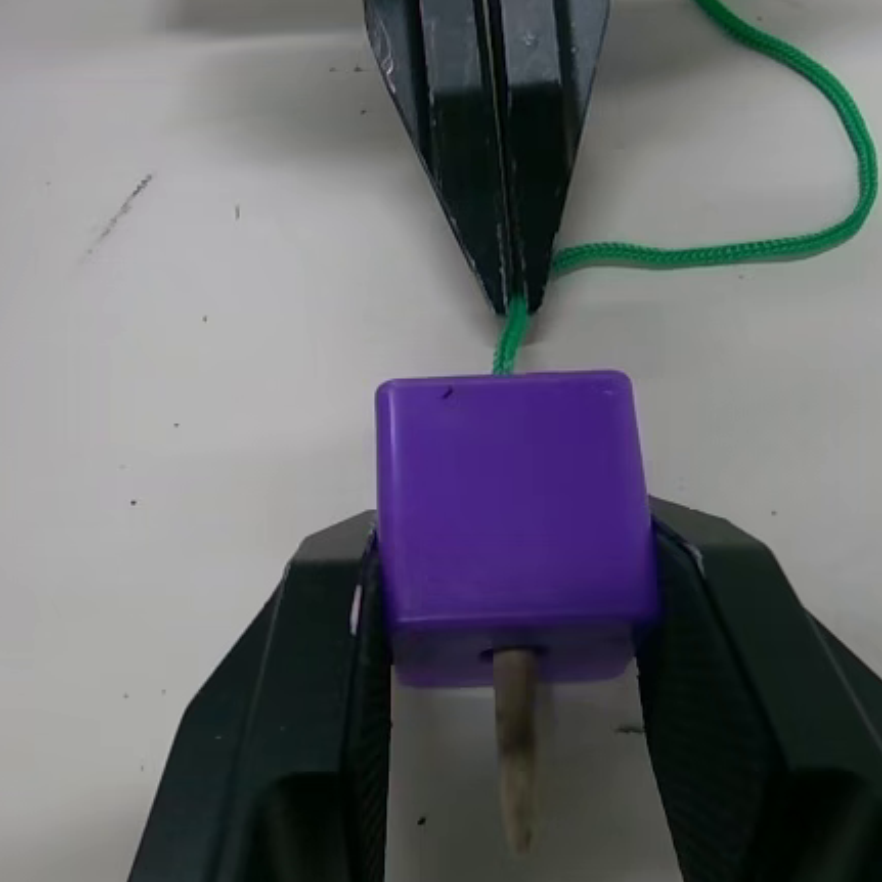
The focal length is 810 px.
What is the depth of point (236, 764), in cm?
6.0
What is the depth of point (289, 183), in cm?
13.6
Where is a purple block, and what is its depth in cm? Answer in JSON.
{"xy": [512, 481], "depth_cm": 8.2}
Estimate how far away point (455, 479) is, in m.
0.083
